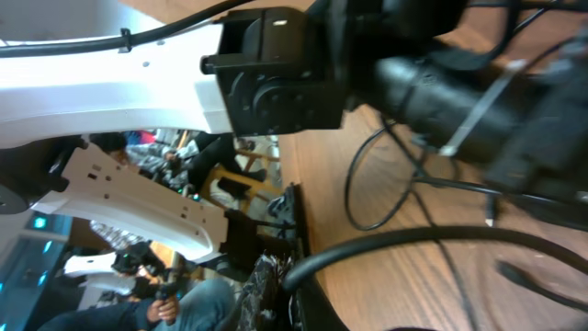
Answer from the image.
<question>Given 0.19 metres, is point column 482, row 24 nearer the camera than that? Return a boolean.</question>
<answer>False</answer>
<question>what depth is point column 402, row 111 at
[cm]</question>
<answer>The camera is 18.0 centimetres from point column 402, row 111.</answer>
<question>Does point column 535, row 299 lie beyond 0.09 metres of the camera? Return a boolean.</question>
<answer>True</answer>
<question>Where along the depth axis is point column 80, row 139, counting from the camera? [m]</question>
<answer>About 0.280 metres.</answer>
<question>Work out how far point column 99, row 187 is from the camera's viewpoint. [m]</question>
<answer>About 0.284 metres.</answer>
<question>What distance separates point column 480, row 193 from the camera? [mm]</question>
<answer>Approximately 276 millimetres.</answer>
